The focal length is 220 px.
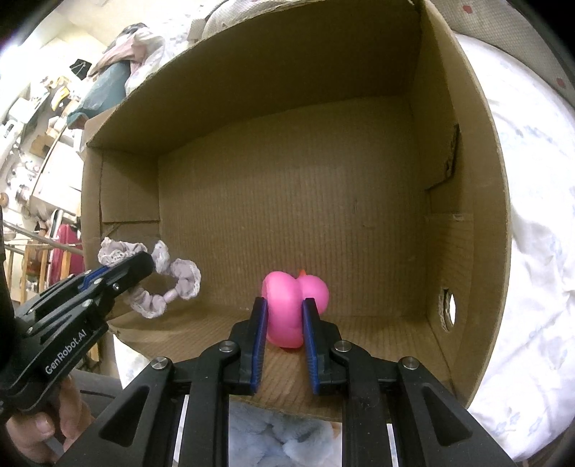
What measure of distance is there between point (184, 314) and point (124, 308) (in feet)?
0.239

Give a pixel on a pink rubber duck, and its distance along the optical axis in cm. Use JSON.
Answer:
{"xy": [295, 305], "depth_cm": 11.6}

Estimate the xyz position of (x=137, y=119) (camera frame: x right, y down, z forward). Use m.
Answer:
(-0.122, -0.106, 0.128)

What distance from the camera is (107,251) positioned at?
0.121 meters

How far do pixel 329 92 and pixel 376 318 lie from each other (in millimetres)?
175

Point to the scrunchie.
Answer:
(180, 277)

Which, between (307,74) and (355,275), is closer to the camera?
(307,74)

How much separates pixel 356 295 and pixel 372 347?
0.153 ft

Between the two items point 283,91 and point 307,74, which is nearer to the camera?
point 307,74

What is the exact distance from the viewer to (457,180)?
76 millimetres

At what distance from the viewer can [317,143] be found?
0.158 metres

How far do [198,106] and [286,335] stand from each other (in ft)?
0.574

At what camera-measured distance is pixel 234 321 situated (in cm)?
17.6

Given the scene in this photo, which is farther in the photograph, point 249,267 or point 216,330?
point 249,267

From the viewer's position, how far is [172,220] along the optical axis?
0.741 feet

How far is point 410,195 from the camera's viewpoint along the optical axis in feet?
0.449

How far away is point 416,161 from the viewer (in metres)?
0.131

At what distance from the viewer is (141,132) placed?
0.497 ft

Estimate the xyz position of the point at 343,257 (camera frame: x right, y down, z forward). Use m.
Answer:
(0.042, 0.006, 0.160)

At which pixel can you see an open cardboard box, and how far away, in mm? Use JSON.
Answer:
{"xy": [252, 90], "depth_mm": 127}
